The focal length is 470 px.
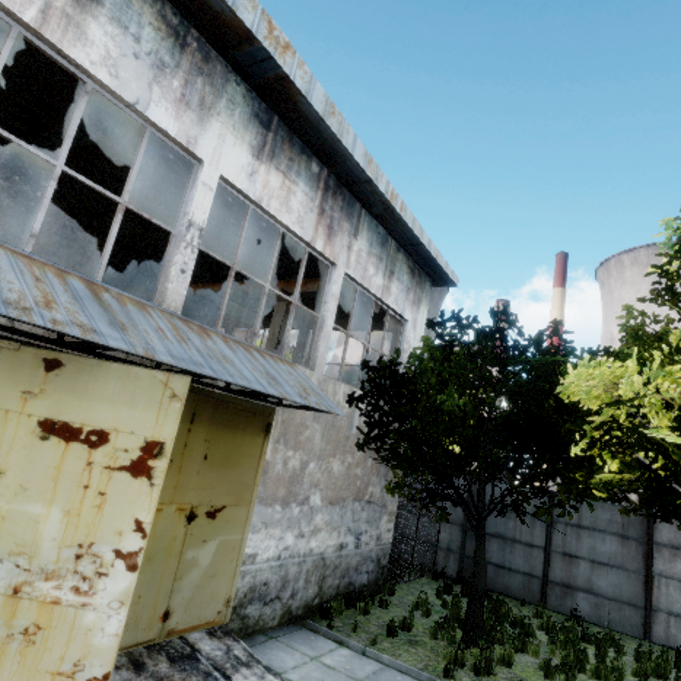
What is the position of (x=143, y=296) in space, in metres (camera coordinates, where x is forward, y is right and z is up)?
(18.97, -7.84, 1.76)

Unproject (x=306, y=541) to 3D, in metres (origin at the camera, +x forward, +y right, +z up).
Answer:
(10.56, -0.74, -4.53)

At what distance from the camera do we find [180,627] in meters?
7.79

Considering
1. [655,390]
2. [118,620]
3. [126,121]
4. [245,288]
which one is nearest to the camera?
[118,620]

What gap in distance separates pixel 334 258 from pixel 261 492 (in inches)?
214

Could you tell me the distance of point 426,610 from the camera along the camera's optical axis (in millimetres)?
12223

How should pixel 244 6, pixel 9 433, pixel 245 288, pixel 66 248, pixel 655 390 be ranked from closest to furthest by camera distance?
pixel 9 433 < pixel 244 6 < pixel 655 390 < pixel 245 288 < pixel 66 248

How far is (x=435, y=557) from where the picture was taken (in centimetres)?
1737

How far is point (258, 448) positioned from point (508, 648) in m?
7.79

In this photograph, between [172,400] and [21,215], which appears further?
[21,215]

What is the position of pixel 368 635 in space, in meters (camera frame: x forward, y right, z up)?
(10.33, 0.62, -6.51)

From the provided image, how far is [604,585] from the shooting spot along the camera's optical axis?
566 inches

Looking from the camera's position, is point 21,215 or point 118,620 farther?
point 21,215

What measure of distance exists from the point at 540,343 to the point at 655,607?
32.2 ft

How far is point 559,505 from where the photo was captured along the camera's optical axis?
9.34 metres

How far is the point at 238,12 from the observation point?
745cm

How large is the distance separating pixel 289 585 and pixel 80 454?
6.89m

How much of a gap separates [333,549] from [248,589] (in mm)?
2844

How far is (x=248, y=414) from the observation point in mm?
8900

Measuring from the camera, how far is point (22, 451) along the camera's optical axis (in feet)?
15.7

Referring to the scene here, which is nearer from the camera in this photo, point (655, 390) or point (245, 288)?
point (655, 390)

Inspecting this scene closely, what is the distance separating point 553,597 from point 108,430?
15.7 m

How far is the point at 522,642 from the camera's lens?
1081 centimetres
